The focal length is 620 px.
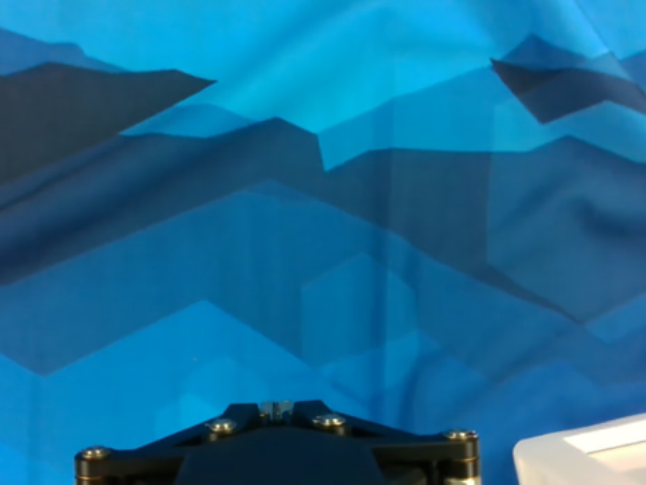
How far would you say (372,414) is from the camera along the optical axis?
398 mm

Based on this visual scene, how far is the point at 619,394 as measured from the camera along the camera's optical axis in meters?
0.415

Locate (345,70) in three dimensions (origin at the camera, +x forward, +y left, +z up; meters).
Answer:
(0.399, -0.014, 0.109)

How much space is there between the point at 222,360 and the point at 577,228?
244mm

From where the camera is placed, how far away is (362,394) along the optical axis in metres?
0.397

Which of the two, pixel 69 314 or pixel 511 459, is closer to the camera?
pixel 69 314

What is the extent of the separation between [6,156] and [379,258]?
241 mm

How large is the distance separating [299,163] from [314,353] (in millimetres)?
121

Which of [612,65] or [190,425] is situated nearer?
[190,425]

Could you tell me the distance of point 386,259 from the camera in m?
0.401

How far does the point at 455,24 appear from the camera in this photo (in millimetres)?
407

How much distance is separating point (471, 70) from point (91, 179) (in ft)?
0.822

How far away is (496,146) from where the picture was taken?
410mm

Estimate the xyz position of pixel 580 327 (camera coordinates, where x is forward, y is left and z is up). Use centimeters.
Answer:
(41.4, -16.6, -5.5)

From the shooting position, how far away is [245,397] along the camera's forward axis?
0.390 metres

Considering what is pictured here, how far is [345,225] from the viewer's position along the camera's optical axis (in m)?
0.398

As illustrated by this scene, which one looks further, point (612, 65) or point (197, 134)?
point (612, 65)
